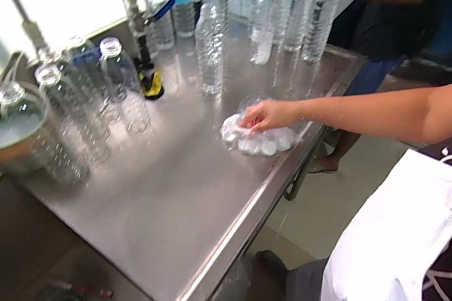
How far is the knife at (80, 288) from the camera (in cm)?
72.9
